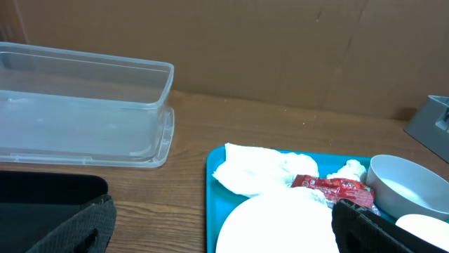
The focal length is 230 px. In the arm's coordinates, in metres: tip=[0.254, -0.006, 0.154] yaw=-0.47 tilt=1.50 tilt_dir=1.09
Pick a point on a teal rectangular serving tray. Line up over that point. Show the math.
Teal rectangular serving tray: at (223, 200)
Spot straight below the gripper: below the image
Gap right in the image ≈ 0.025 m
Gap up in the image ≈ 0.150 m
Image right, in the arm's axes = (cos(yaw), sin(yaw)) = (cos(-0.47), sin(-0.47)) = (0.892, -0.453)
Image up, in the arm's axes = (-sin(yaw), cos(yaw)) = (0.453, 0.892)
Move = gap right · image right + gap up · image up = 0.025 · (0.892, -0.453) + 0.150 · (0.453, 0.892) = (0.090, 0.122) m
Goal = tip + move = (0.254, -0.006) + (0.090, 0.122) = (0.344, 0.116) m
Distance to move = √(0.090² + 0.122²) = 0.152 m
Lined up before moving (within 0.02 m)? 0.152 ≥ 0.02, so no
